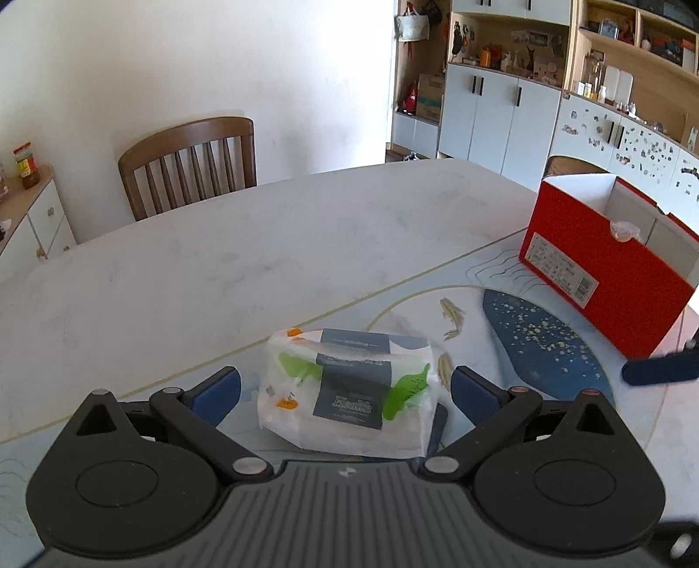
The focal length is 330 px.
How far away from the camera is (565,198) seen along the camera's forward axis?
275 mm

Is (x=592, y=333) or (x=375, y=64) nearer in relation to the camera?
(x=592, y=333)

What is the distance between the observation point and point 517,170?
1.944m

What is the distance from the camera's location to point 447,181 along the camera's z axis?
539mm

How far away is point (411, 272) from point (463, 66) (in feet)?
8.045

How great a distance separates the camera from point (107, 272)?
1.059ft

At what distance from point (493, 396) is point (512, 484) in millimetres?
59

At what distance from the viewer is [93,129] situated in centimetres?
67.4

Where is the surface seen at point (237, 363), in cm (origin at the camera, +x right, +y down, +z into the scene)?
(-8.7, 5.8, 24.4)

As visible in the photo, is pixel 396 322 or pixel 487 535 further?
pixel 396 322

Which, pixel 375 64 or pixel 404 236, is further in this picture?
pixel 375 64

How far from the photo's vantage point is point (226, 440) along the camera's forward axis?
7.0cm

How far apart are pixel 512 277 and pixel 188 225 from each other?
0.413m

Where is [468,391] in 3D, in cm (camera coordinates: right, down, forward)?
(4.8, 4.0, 11.9)

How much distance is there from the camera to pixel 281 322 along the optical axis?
279 millimetres

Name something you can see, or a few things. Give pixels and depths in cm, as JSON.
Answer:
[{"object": "white tissue pack", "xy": [349, 393], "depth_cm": 19.4}, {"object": "red box", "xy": [602, 271], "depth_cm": 25.7}, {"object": "wooden chair", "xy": [192, 161], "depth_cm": 90.1}, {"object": "pale table", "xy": [261, 244], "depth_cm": 36.8}]

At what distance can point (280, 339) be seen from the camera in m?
0.206

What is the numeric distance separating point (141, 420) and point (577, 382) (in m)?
0.308
